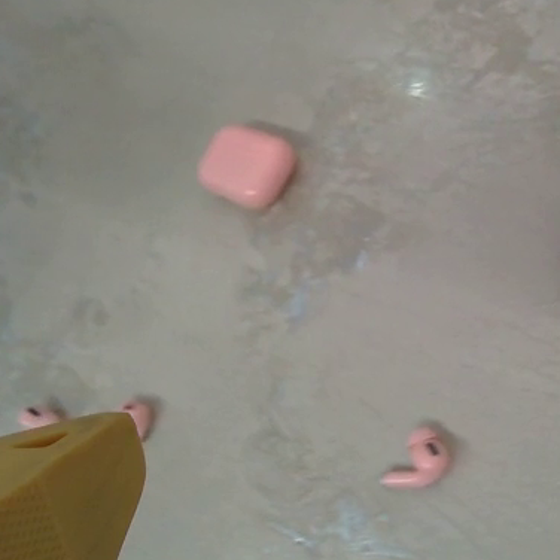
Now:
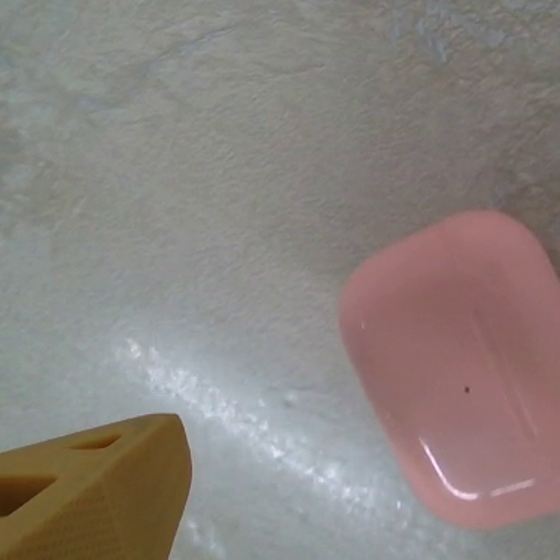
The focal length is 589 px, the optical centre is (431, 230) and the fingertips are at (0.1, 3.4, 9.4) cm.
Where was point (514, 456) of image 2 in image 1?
out of view
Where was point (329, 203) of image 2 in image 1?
[547, 211]
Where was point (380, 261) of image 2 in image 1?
out of view
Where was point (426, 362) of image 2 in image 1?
out of view
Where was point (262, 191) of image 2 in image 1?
[513, 213]
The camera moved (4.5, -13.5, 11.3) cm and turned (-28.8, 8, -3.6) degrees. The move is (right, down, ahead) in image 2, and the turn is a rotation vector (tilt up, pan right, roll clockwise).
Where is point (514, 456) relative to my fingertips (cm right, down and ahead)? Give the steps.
In image 1: out of view, so can't triangulate
Estimated depth ≈ 10.6 cm
Right of the camera = (x - centre x) * depth / focal length = (514 - 431) * 10.6 / 589 = 1.5 cm
Down from the camera = (y - centre y) * depth / focal length = (456 - 230) * 10.6 / 589 = 4.1 cm
From the fingertips = (right, down, depth) - fingertips = (1.5, 4.1, 10.6) - (0.1, 3.4, 9.4) = (1.4, 0.7, 1.2) cm
Would closing now pinch that exact spot? maybe
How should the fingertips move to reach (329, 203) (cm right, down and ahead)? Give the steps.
In image 1: (547, 211)
Lens distortion: small
Corrected for the turn = (547, 211) rotated by (28.8, -8, 3.6) degrees = (484, -109)
Shift in y = -109 - 203 = -312 px
Pixels from centre = -109 - 230 = -339 px
Depth = (focal length * move down - pixels from centre * move ahead) / shift = (589 * (-13.5) - (-339) * 11.3) / (-312) = (-7951.5 - (-3830.7)) / (-312) = -4120.8 / (-312) = 13.2 cm
Right of the camera = (x - centre x) * depth / focal length = (329 - 431) * 13.2 / 589 = -2.3 cm
Down from the camera = (y - centre y) * depth / focal length = (203 - 230) * 13.2 / 589 = -0.6 cm
From the fingertips = (right, down, depth) - fingertips = (-2.3, -0.6, 13.2) - (0.1, 3.4, 9.4) = (-2.4, -4.0, 3.8) cm
Would closing now pinch that exact spot? no
